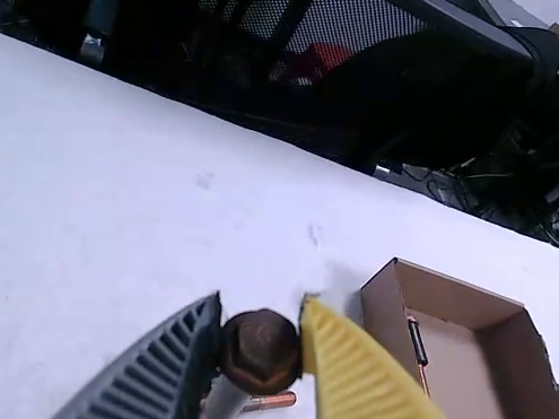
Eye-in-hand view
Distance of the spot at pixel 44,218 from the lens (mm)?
The camera is 334 mm from the spot at pixel 44,218.
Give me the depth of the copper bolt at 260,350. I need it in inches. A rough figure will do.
Its depth is about 4 in.
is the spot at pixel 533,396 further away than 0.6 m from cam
no
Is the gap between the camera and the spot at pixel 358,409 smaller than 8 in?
yes
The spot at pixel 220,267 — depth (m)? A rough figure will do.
Maybe 0.38 m.
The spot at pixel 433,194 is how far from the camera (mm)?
That's 2330 mm.
